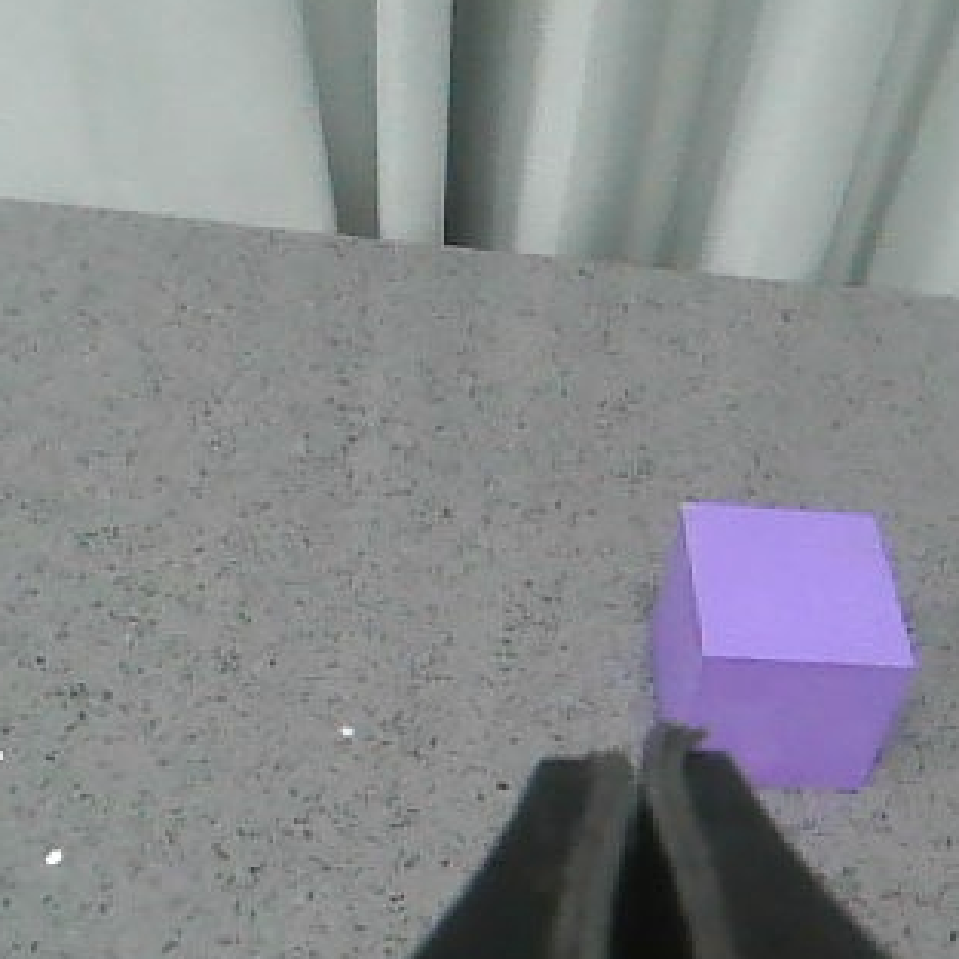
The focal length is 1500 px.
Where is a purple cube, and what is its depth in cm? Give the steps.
Position in the image: (782, 632)
Edge pixels: (774, 786), (792, 508)
Size in pixels = sqrt((792 - 774)^2 + (786 - 508)^2) = 279 px
True size ≈ 8.3 cm
Depth = focal length * true size / size in pixels = 1500 * 8.3 / 279 = 44.6 cm
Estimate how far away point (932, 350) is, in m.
0.629
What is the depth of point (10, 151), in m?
0.601
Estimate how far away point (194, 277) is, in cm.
58.7
